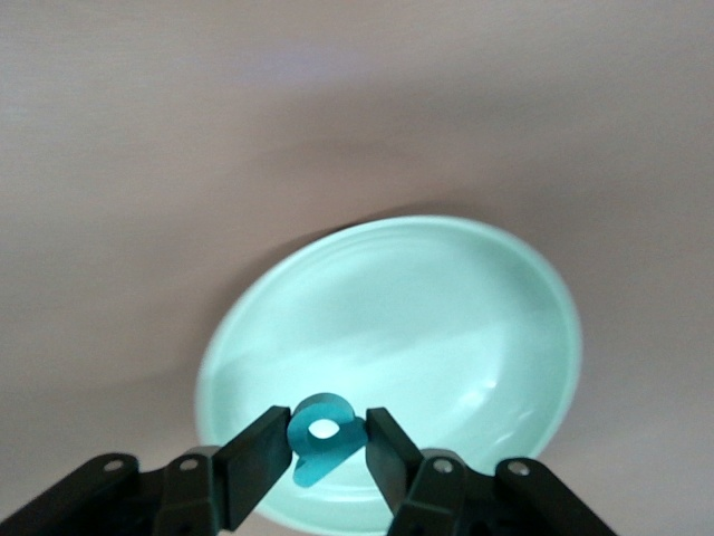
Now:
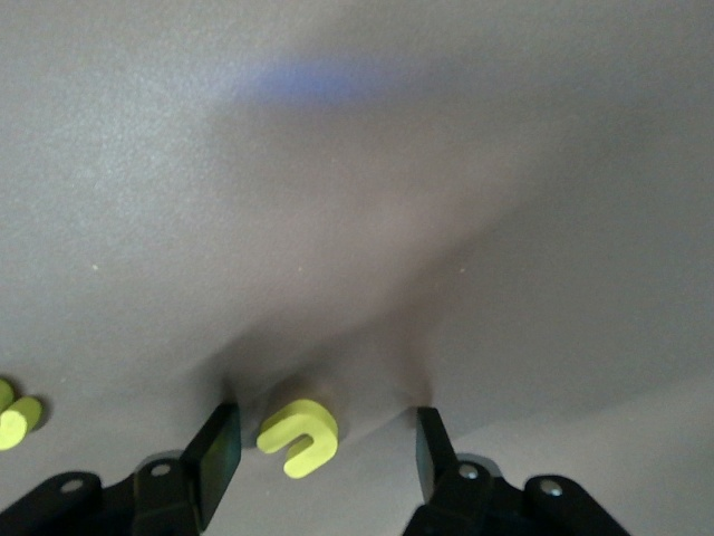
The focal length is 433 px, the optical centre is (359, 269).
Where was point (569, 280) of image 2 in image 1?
[51, 481]
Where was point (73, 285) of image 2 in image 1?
out of view
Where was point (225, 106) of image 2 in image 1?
out of view
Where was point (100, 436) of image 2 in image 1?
out of view
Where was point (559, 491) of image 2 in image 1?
on the gripper
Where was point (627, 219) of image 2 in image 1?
[87, 456]
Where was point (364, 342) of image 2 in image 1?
out of view
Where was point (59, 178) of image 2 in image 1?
out of view
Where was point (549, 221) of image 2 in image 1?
[34, 451]
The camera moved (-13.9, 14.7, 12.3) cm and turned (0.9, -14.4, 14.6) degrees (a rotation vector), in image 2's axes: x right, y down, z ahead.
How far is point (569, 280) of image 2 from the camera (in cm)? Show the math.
Match in image 1: (51, 481)
Lens distortion: small
Without the rotation = (51, 481) rotated by (-0.9, 14.4, -14.6) degrees = (244, 515)
Disparity in x = 244 - 569 = -325 px
Pixels from centre = 244 - 359 = -115 px
Depth = (focal length * move right - pixels from centre * move ahead) / disparity = (433 * (-13.9) - (-115) * 12.3) / (-325) = (-6018.7 - (-1414.5)) / (-325) = -4604.2 / (-325) = 14.2 cm
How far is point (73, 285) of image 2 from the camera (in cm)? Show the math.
Match in image 1: out of view, so can't triangulate
Estimated depth ≈ 13.3 cm
